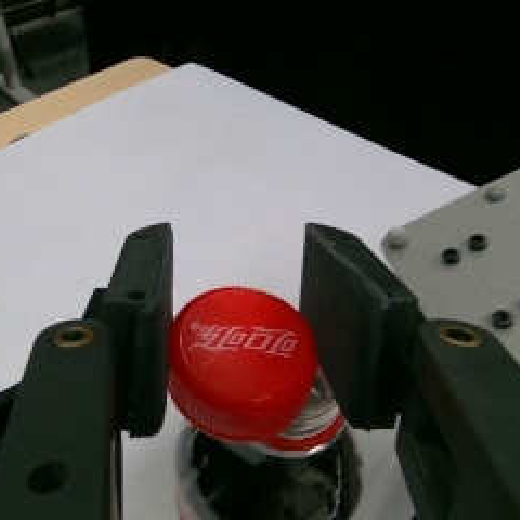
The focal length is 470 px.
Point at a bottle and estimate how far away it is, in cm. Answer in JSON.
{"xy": [267, 462], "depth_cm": 13.3}
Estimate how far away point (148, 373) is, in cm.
8.2
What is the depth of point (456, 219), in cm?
12.6
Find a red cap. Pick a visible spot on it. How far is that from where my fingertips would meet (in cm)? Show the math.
Where the fingertips would meet: pixel (246, 291), depth ≈ 11.4 cm
Red cap: pixel (241, 339), depth ≈ 9.4 cm
Ahead = object depth - fingertip depth = 9.4 - 11.4 = -2.0 cm
Right of the fingertips ≈ -0.3 cm
Down from the fingertips ≈ 0.8 cm
Total distance = √(ahead² + right² + down²) = √((-2.0)² + (-0.3)² + 0.8²) = 2.2 cm
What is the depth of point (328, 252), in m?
0.099
